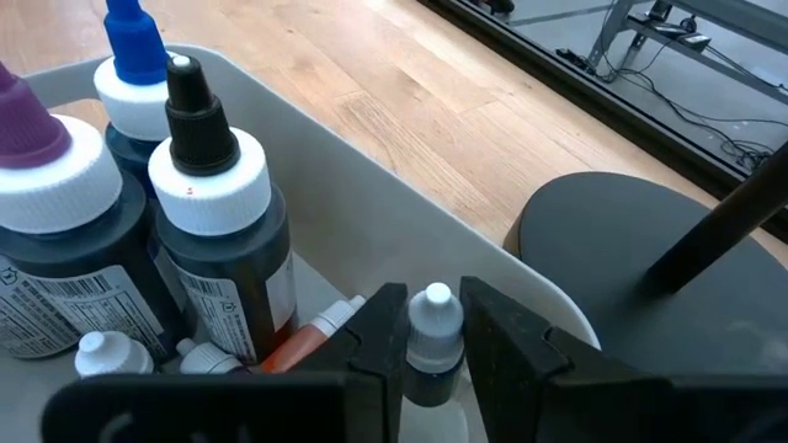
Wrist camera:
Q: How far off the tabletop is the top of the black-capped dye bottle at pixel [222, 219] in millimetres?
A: Its top is 121 mm up.
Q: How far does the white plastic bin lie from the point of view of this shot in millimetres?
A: Approximately 160 mm.
